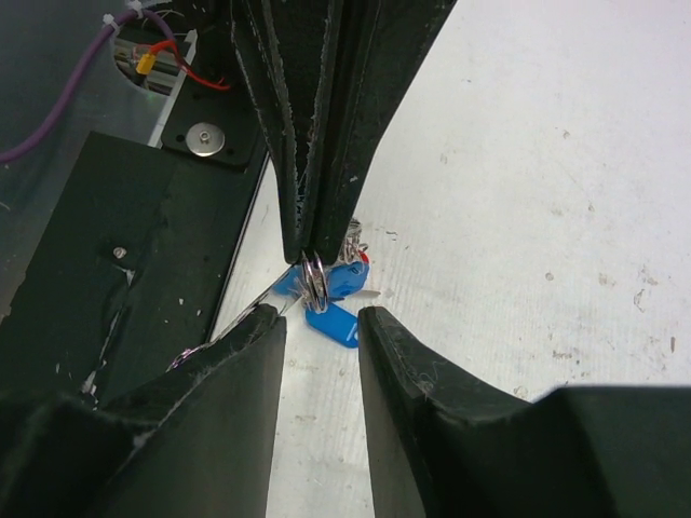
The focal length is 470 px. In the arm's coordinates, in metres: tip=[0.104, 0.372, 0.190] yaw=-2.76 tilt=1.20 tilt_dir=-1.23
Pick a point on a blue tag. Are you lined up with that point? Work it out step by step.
Blue tag: at (334, 323)
Going straight down, the gripper lands at: (319, 315)
Error right in the picture ≈ 0.029 m
Error up in the picture ≈ 0.034 m
Picture right, in the arm's axes = (cos(yaw), sin(yaw)) = (cos(-2.76), sin(-2.76)) = (-0.928, -0.372)
Picture up, in the arm's axes = (-sin(yaw), cos(yaw)) = (0.372, -0.928)
Move = error right × picture right + error up × picture up = 0.029 × (-0.928, -0.372) + 0.034 × (0.372, -0.928) = (-0.014, -0.042) m
New position = tip + move = (0.104, 0.372) + (-0.014, -0.042) = (0.090, 0.330) m
Distance to move = √((-0.014)² + (-0.042)²) = 0.044 m
Lined up (within 0.02 m)? 0.044 ≥ 0.02, so no
